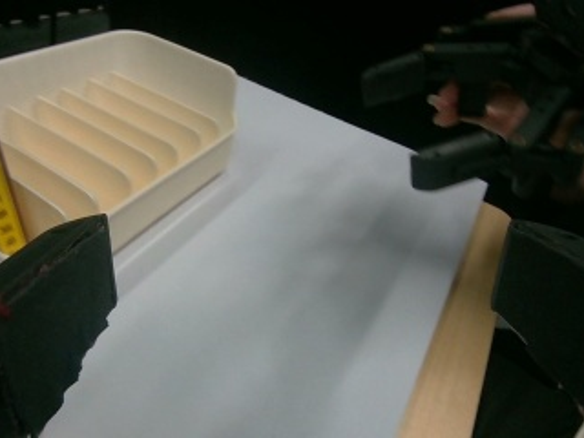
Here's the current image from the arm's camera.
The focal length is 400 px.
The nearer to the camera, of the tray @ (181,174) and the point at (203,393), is the point at (203,393).
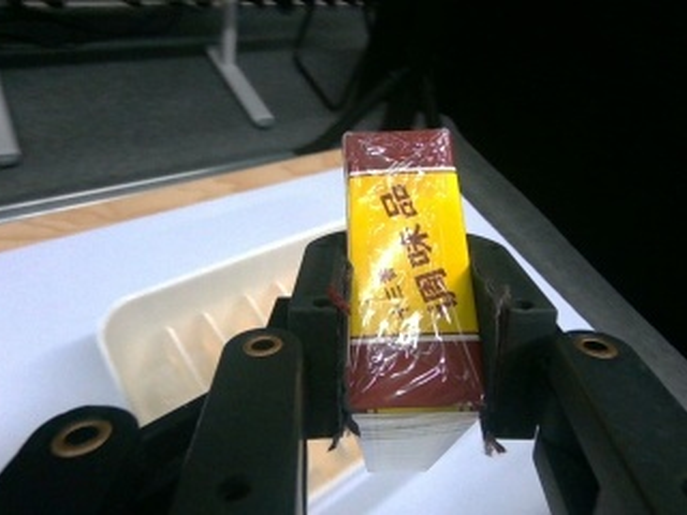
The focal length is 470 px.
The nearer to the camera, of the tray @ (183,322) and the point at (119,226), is the tray @ (183,322).
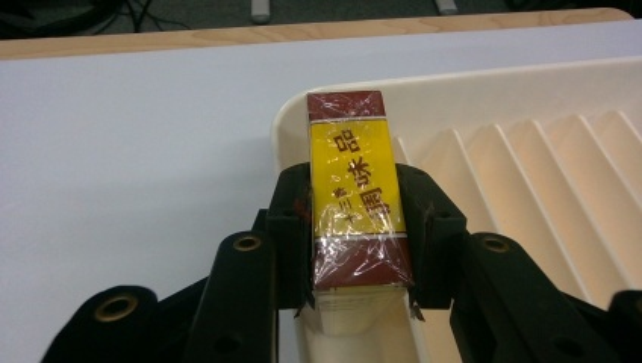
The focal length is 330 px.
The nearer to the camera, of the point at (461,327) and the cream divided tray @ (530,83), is the point at (461,327).
